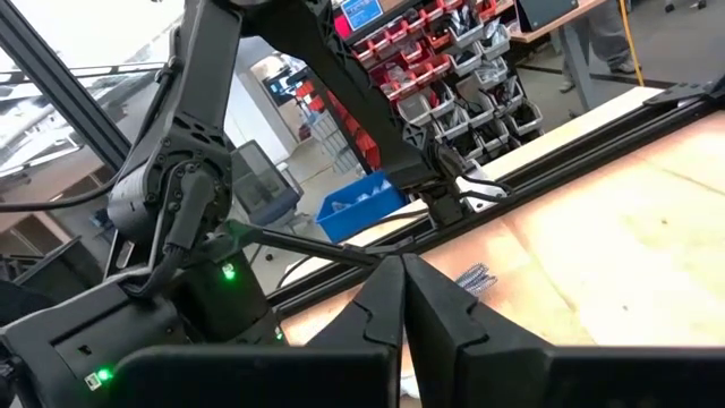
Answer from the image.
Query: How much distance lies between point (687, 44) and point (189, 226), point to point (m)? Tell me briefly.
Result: Roughly 3.4 m.
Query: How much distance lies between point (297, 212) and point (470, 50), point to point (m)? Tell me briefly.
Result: Roughly 2.1 m.
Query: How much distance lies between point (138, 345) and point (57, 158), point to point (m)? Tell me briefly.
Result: Roughly 4.7 m.
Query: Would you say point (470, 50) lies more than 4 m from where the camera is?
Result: no
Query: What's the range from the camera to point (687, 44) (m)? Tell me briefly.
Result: Roughly 2.4 m.
